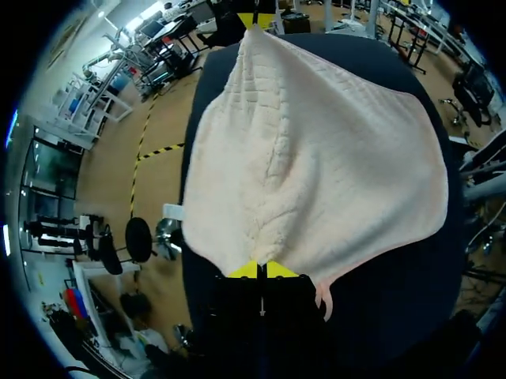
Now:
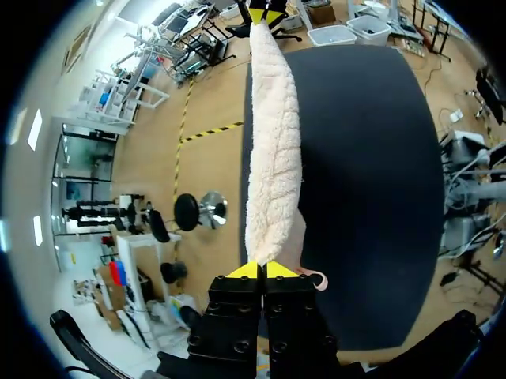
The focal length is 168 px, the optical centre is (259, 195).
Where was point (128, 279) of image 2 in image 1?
[87, 310]
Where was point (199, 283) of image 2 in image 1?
[164, 319]
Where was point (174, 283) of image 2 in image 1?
[137, 318]
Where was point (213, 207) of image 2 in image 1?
[169, 235]
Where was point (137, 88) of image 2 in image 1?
[106, 98]
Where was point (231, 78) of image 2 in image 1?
hidden
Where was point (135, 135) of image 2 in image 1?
[99, 150]
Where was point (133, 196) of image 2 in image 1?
[91, 217]
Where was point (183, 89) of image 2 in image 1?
[146, 102]
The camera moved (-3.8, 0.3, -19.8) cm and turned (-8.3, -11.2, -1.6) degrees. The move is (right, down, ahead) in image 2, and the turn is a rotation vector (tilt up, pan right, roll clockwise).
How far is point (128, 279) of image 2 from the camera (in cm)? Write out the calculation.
Match in image 1: (87, 310)
Lens distortion: too large to triangulate
Estimated depth ≈ 107.7 cm
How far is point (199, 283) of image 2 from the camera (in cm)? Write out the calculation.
Match in image 1: (164, 319)
Lens distortion: too large to triangulate
Estimated depth ≈ 154.4 cm
